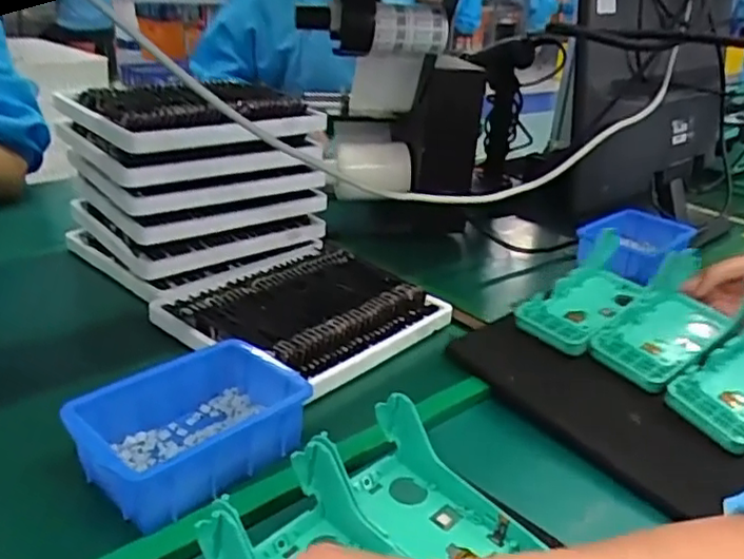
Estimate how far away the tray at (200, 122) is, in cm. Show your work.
Edge pixels: (81, 127), (322, 113)
Actual size ≈ 26.1 cm
Size in pixels = √((322 − 81)² + (127 − 113)²) = 241 px
Focal length ≈ 680 px
Depth = focal length × actual size / size in pixels = 680 × 26.1 / 241 = 73.6 cm
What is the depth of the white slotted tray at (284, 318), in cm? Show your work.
Edge pixels: (150, 304), (451, 318)
Actual size ≈ 29.7 cm
Size in pixels = √((451 − 150)² + (318 − 304)²) = 301 px
Depth = focal length × actual size / size in pixels = 680 × 29.7 / 301 = 67.1 cm
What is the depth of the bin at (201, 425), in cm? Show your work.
Edge pixels: (86, 478), (308, 382)
Actual size ≈ 17.0 cm
Size in pixels = √((308 − 86)² + (478 − 382)²) = 242 px
Depth = focal length × actual size / size in pixels = 680 × 17.0 / 242 = 47.8 cm
